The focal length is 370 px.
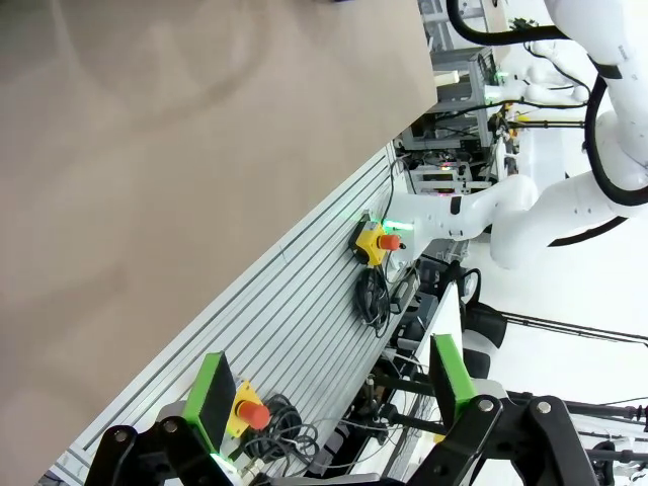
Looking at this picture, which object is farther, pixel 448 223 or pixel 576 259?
pixel 576 259

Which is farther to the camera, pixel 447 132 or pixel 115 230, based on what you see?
pixel 447 132

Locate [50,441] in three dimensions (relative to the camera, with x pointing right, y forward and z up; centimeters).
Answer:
(-23.6, 21.9, -16.5)

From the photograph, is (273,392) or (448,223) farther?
(448,223)

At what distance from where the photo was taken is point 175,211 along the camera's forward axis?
32.9cm

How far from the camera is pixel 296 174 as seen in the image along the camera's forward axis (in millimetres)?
470

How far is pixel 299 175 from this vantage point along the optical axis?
1.559ft

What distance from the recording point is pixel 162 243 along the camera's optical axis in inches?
12.58

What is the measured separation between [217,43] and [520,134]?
2.697 metres

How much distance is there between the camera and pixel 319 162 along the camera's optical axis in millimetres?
508

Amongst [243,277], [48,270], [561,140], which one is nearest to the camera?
[48,270]

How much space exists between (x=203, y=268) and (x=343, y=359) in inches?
23.65

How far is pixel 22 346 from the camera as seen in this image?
20.9cm

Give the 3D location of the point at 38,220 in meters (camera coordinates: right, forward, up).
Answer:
(-0.219, 0.220, 0.022)

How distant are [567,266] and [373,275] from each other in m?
2.718

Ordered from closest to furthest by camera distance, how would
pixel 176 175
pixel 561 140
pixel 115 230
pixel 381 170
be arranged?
pixel 115 230 < pixel 176 175 < pixel 381 170 < pixel 561 140

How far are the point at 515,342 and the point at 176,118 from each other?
3.078 meters

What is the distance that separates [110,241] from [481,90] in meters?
2.417

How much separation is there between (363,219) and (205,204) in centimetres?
58.8

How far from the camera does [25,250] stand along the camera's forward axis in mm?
212

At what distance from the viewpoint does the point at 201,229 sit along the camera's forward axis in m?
0.356

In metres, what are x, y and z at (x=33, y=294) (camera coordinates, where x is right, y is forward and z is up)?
(-0.225, 0.219, -0.035)

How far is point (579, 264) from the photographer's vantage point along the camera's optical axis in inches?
105.80
